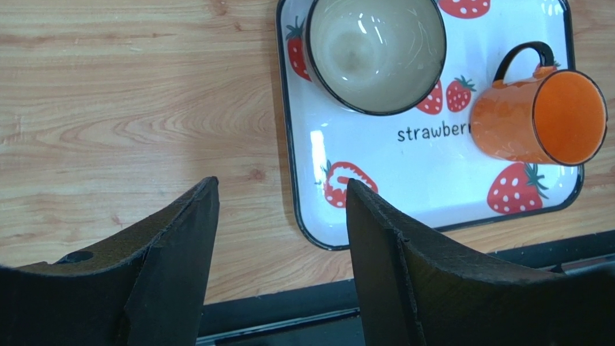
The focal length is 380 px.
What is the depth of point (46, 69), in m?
0.32
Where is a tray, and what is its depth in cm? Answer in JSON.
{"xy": [410, 151], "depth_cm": 39.7}
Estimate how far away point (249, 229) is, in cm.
35.7
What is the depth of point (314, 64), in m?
0.30
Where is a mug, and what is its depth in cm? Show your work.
Pixel: (531, 123)
Edges: (514, 160), (573, 69)
Size in the image = √((573 − 514)² + (160 − 69)²) = 108 px
True size ≈ 9.9 cm
Depth = focal length × true size ÷ size in the image = 380 × 9.9 ÷ 108 = 34.8 cm
